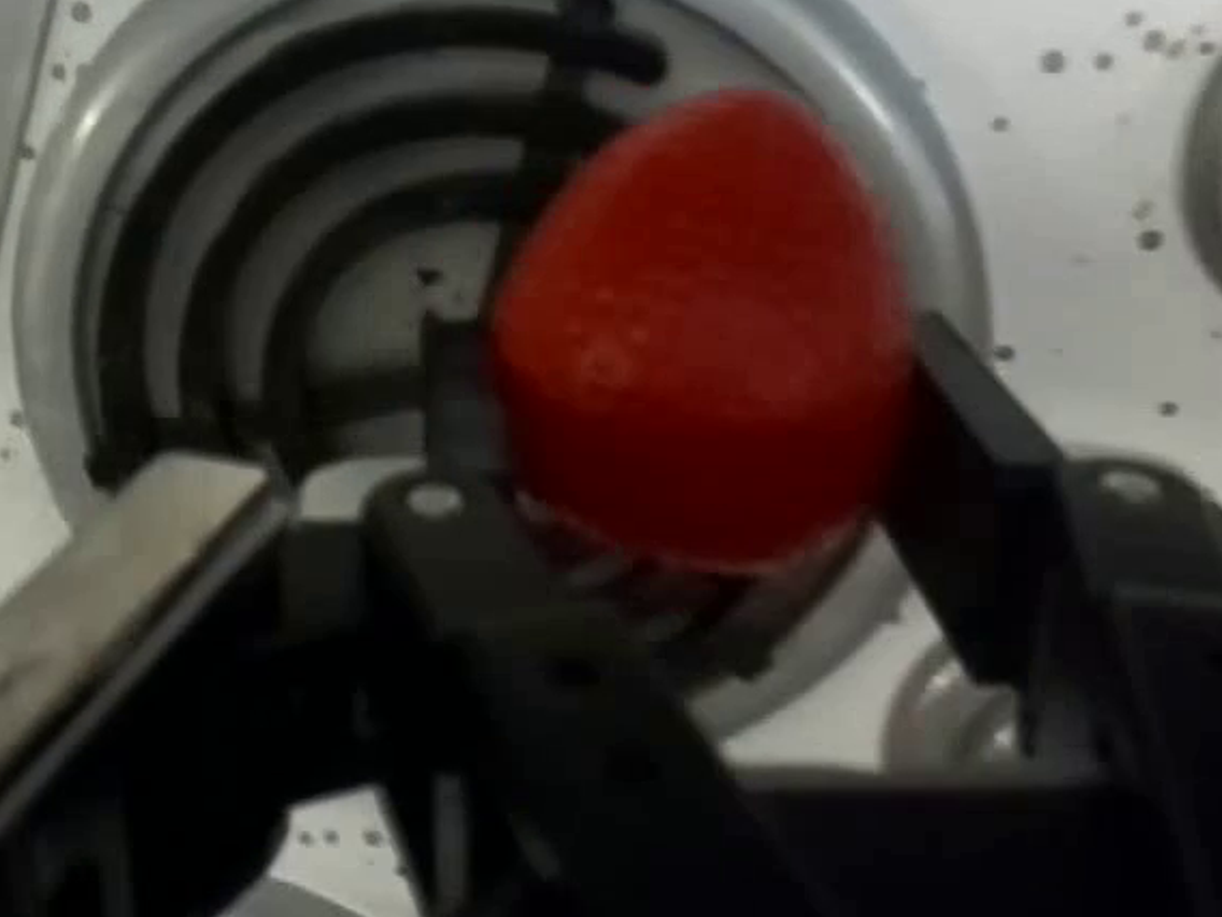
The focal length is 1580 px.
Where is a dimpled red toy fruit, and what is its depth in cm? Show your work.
Position in the image: (695, 317)
Edges: (649, 120), (754, 571)
Apparent size = sqrt((754 - 649)^2 + (571 - 120)^2) = 463 px
Actual size ≈ 4.6 cm
Distance = focal length * actual size / apparent size = 1580 * 4.6 / 463 = 15.7 cm
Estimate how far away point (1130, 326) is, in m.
0.220
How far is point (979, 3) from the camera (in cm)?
21.1
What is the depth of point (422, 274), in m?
0.233
